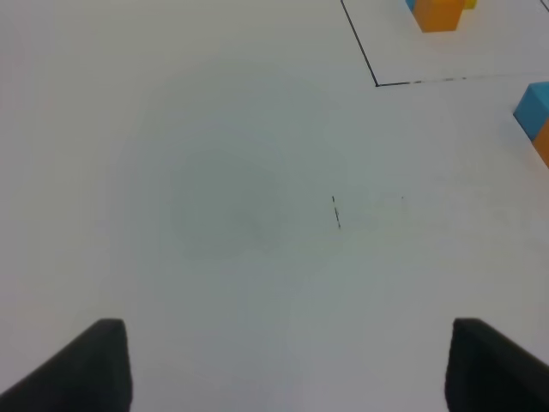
How far is the blue block at (x=533, y=111) from where the fingertips are?
446 millimeters

